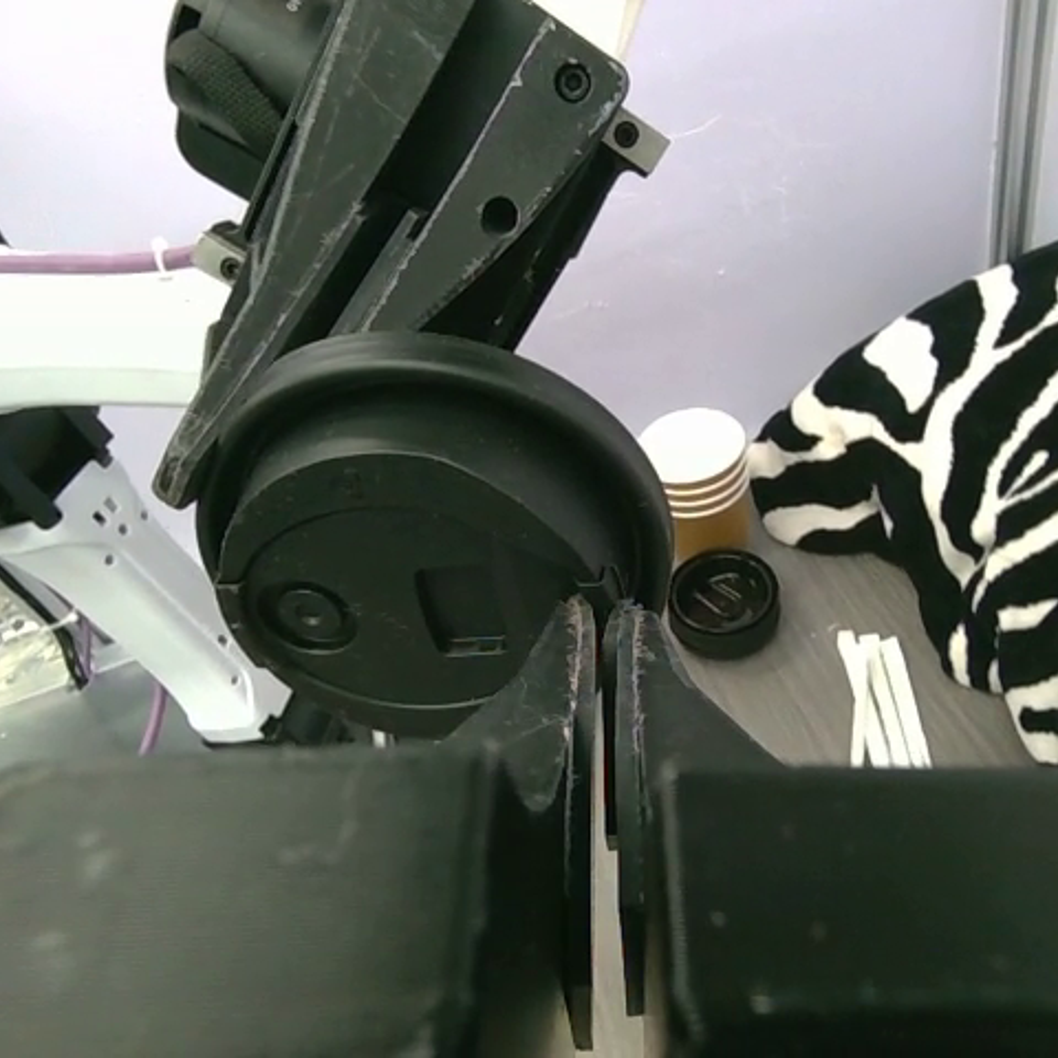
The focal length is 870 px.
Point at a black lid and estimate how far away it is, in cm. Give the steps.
Location: (726, 607)
Edges: (724, 549), (724, 657)
Size in the image = 657 - 549 = 108 px
True size ≈ 8.9 cm
Distance from the camera = focal length · true size / size in the image = 870 · 8.9 / 108 = 71.7 cm
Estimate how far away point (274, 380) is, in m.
0.146
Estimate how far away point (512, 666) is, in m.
0.162
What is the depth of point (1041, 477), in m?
0.553
